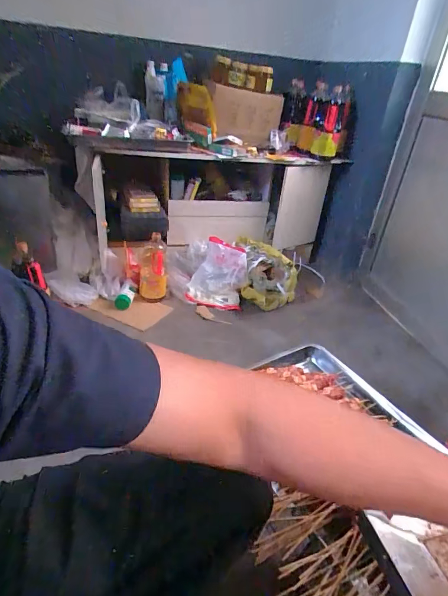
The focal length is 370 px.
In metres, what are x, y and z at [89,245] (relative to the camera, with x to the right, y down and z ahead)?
(-0.553, -0.215, 1.511)

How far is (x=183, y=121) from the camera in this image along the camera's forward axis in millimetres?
1450

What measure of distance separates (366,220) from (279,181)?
0.486 meters

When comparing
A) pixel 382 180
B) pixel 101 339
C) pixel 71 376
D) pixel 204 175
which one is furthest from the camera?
pixel 382 180

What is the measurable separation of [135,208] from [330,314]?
90.4 cm

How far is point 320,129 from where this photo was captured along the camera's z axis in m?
1.539

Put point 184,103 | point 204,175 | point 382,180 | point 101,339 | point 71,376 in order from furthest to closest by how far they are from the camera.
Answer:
point 382,180 > point 204,175 > point 184,103 > point 101,339 > point 71,376

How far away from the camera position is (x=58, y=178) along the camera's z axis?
138.7cm

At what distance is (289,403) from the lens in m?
0.276

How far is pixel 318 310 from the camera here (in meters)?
1.456

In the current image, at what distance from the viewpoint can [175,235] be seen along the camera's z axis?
159.2 centimetres

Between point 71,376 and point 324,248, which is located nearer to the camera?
point 71,376

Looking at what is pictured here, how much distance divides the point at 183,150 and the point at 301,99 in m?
0.582

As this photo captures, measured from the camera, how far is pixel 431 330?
1308mm

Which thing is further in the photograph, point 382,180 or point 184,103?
point 382,180

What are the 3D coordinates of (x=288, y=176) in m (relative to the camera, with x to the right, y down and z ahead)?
(0.278, -0.530, 1.594)

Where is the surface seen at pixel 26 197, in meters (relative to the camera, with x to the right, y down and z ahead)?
(-0.763, -0.388, 1.422)

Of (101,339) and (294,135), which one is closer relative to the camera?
(101,339)

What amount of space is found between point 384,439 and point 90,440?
0.677 feet

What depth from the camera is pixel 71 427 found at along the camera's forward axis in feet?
0.720

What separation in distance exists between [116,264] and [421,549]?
1.392 m

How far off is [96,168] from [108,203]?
219 mm

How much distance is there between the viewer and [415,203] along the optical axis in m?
1.500
